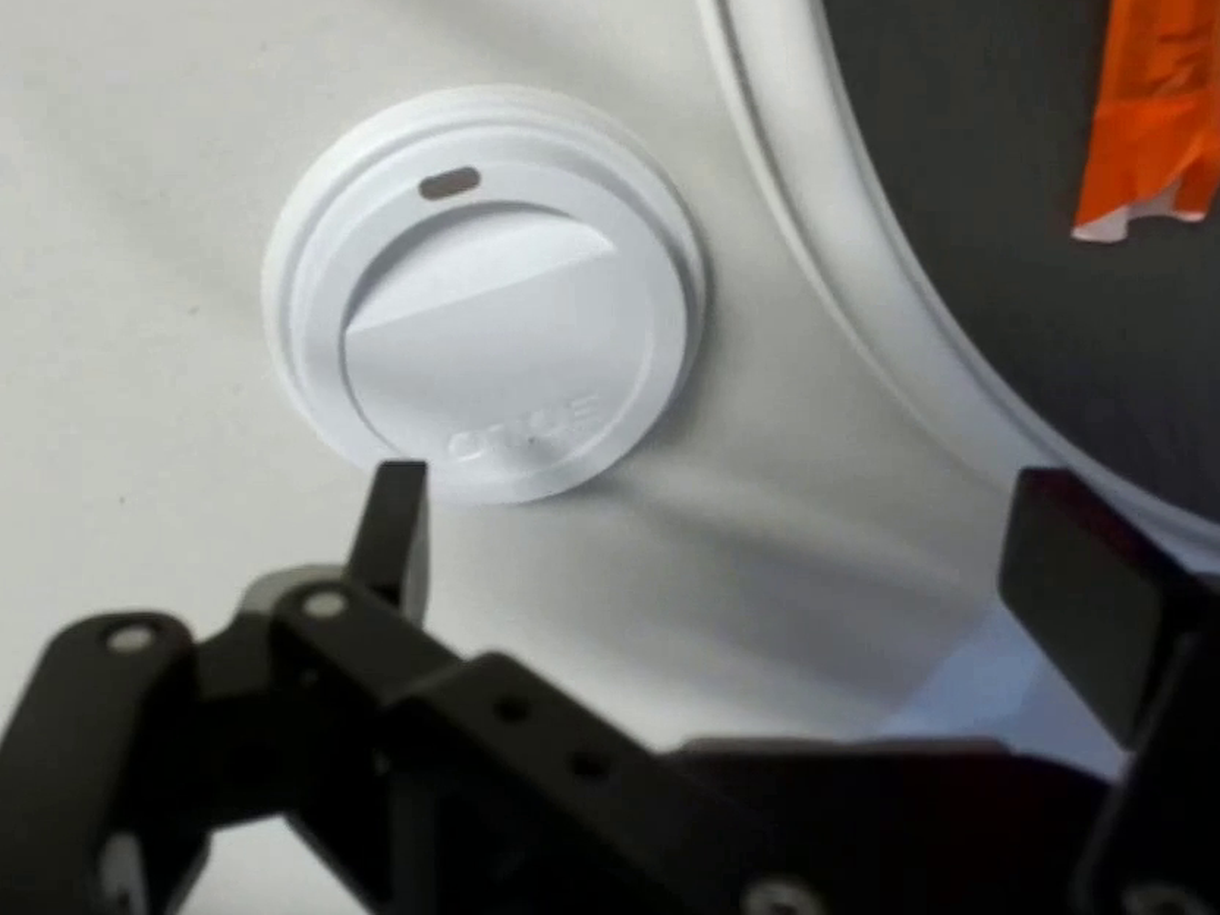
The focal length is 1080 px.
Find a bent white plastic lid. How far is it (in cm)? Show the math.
Pixel: (481, 267)
Endpoints: (284, 206), (683, 373)
Size in pixels = sqrt((683 - 284)**2 + (373 - 206)**2) = 433 px
Physical size ~ 8.7 cm
Depth = focal length * physical size / size in pixels = 1080 * 8.7 / 433 = 21.7 cm
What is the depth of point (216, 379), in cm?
22.0
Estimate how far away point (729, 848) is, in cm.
7.3
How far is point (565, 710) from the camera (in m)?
0.092
